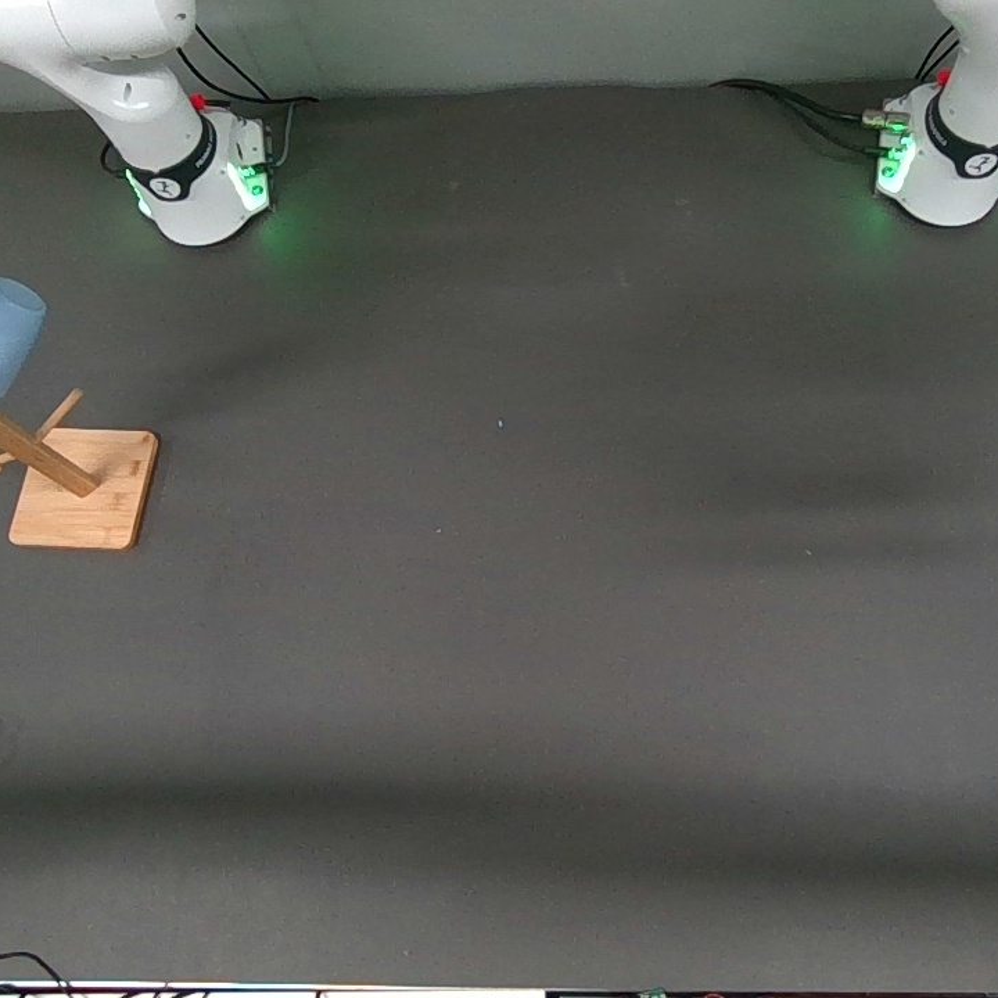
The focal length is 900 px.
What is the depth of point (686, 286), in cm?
121.1
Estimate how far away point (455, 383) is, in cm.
117.7
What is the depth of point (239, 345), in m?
1.211
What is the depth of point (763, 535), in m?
1.086
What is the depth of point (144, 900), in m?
0.973
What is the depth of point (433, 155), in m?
1.294
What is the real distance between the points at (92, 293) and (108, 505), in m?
0.329
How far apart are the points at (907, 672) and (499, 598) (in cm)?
47.3
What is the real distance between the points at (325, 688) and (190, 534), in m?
0.264
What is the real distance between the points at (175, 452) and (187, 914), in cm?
54.7
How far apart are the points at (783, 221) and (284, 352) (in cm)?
69.9
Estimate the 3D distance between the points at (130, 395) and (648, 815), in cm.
84.2
